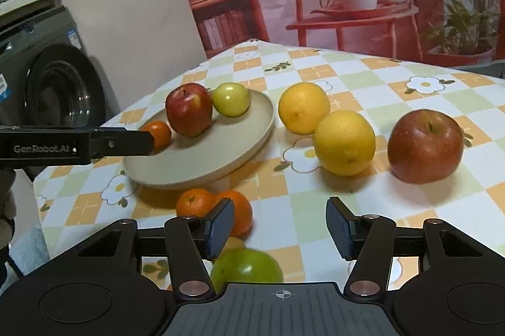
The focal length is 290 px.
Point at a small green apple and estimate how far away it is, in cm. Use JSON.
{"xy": [231, 99], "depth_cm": 36.1}
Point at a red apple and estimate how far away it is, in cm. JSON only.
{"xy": [188, 114], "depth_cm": 33.2}
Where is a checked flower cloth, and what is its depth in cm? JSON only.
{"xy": [487, 174], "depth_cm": 21.4}
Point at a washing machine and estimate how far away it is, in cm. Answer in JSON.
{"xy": [40, 81], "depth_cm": 83.9}
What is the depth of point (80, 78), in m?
1.038
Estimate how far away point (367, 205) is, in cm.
22.7
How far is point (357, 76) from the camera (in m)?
0.422
